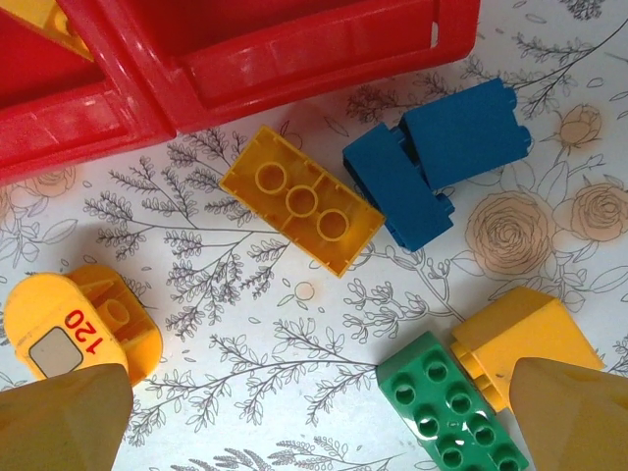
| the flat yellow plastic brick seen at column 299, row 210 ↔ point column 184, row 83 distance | 6.4 cm |
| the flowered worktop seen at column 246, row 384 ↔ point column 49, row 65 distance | 18.0 cm |
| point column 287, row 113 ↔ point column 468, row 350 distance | 12.9 cm |
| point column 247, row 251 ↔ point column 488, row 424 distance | 12.7 cm |
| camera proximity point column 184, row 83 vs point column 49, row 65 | Point column 184, row 83 |
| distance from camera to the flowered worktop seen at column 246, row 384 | 18.3 cm |
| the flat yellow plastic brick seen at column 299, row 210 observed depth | 16.1 cm |
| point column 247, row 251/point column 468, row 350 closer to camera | Point column 468, row 350 |
